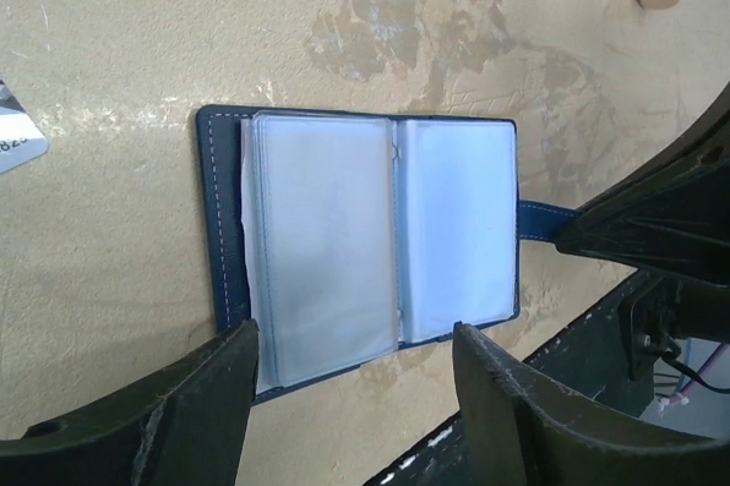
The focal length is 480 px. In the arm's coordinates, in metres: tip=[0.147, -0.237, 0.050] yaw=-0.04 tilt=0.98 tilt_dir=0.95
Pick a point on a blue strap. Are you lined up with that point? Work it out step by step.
Blue strap: pixel (539, 219)
Going straight down, the gripper lands at: (303, 316)
Error right in the image ≈ 0.142 m
Error up in the image ≈ 0.034 m
Image right, in the arm's axes = (cos(yaw), sin(yaw)) = (cos(-0.04), sin(-0.04)) = (0.999, -0.040)
Image up, in the arm's axes = (-sin(yaw), cos(yaw)) = (0.040, 0.999)
Move = error right * image right + error up * image up = 0.142 * (0.999, -0.040) + 0.034 * (0.040, 0.999) = (0.143, 0.028) m
Target = tip + move = (0.147, -0.237) + (0.143, 0.028) = (0.290, -0.209) m
Length of the move = sqrt(0.143^2 + 0.028^2) = 0.146 m
Lined up (within 0.02 m)? 0.146 >= 0.02, so no
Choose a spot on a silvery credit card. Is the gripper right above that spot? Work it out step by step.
Silvery credit card: pixel (11, 140)
Going straight down, the gripper lands at: (303, 316)
Error right in the image ≈ -0.081 m
Error up in the image ≈ 0.055 m
Image right, in the arm's axes = (cos(yaw), sin(yaw)) = (cos(-0.04), sin(-0.04)) = (0.999, -0.040)
Image up, in the arm's axes = (-sin(yaw), cos(yaw)) = (0.040, 0.999)
Move = error right * image right + error up * image up = -0.081 * (0.999, -0.040) + 0.055 * (0.040, 0.999) = (-0.079, 0.058) m
Target = tip + move = (0.147, -0.237) + (-0.079, 0.058) = (0.068, -0.179) m
Length of the move = sqrt((-0.079)^2 + 0.058^2) = 0.098 m
Lined up (within 0.02 m)? 0.098 >= 0.02, so no
